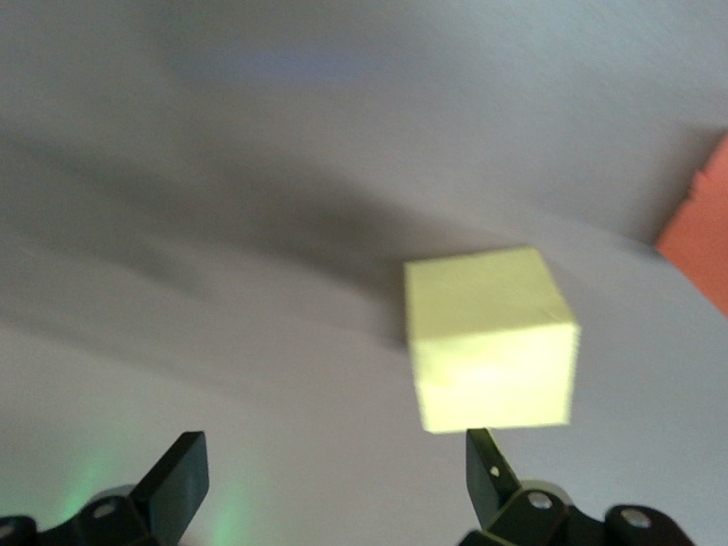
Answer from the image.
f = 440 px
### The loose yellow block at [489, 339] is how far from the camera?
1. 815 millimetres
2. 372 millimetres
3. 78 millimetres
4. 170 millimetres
4

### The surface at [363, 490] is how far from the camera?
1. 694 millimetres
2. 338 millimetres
2

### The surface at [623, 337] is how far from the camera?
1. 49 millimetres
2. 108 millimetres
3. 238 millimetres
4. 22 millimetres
3

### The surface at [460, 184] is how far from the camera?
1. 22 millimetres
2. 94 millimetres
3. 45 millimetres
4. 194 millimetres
4

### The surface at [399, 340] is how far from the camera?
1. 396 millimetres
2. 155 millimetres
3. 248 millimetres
3

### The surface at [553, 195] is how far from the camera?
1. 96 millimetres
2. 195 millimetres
2

